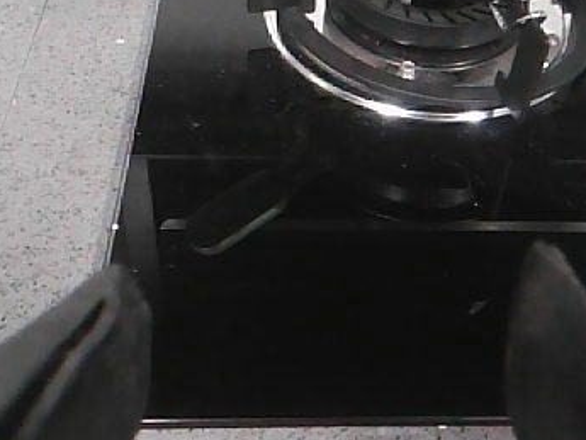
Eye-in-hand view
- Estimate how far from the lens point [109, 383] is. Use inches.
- Around 4.0 in
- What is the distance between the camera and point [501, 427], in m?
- Around 0.302 m
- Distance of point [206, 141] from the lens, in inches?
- Around 15.3 in
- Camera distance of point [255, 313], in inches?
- Around 12.9 in
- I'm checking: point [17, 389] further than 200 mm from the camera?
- No
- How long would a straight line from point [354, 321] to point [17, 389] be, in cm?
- Around 24.9 cm
